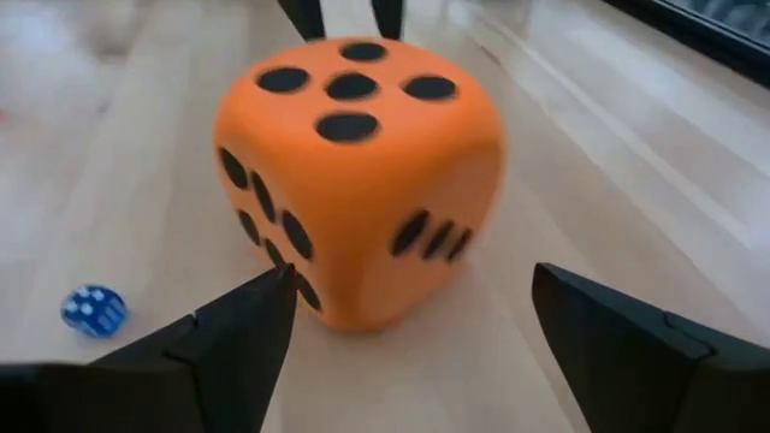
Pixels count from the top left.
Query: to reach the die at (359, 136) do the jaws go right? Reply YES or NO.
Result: NO
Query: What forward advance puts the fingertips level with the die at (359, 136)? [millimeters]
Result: 5 mm
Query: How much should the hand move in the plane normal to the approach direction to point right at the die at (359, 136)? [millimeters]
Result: 17 mm to the left, then 39 mm up
